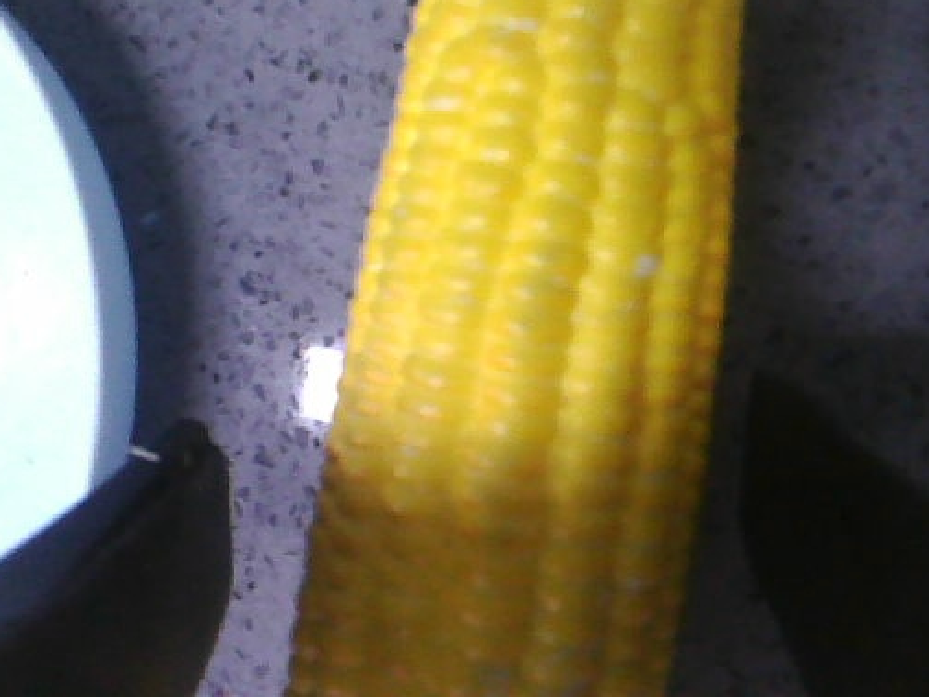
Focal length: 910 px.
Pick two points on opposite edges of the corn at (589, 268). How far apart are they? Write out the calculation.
Real size ≈ 4.4 cm
Endpoints: (367, 230), (723, 291)
Apparent size = √((723 − 367)² + (291 − 230)²) = 361 px
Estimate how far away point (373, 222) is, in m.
0.115
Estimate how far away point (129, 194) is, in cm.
17.4
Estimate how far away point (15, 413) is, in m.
0.175
